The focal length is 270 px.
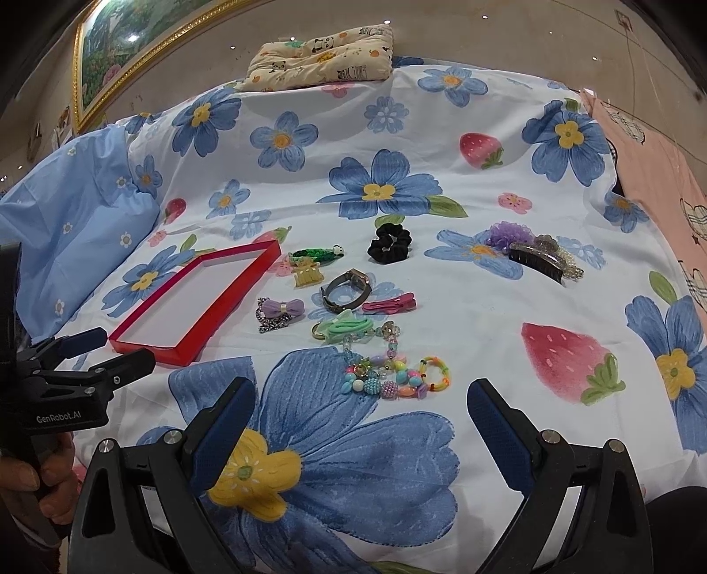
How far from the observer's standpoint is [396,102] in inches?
21.62

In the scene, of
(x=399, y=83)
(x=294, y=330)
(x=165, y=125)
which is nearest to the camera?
(x=294, y=330)

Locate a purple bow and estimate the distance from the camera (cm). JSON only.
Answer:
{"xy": [281, 309], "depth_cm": 30.7}

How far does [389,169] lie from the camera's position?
24.23 inches

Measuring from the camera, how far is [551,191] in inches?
18.90

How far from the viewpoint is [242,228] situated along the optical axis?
0.598m

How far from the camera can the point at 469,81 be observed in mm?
486

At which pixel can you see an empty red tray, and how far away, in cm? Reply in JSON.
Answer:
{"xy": [230, 289], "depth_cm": 34.3}

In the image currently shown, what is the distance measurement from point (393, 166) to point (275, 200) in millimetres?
310

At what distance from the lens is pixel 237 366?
227 millimetres

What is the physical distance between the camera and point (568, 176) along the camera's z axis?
45.2 cm

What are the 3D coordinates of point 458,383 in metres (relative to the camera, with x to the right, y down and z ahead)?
(0.081, 0.066, 0.205)

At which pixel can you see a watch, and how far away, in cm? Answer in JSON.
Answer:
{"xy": [347, 289], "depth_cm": 34.7}

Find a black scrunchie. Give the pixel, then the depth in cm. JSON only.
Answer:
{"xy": [389, 243], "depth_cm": 40.4}

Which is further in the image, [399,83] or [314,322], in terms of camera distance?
[399,83]

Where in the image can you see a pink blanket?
(654, 172)

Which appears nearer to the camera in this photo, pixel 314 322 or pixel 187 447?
pixel 187 447

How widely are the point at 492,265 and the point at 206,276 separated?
49.5cm

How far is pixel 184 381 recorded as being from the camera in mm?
216

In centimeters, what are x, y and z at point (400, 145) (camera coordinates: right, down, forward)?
(10.5, -39.5, 59.5)

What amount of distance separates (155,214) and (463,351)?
3.314 feet

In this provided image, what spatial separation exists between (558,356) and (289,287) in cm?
33.9

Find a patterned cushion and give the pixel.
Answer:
(323, 58)
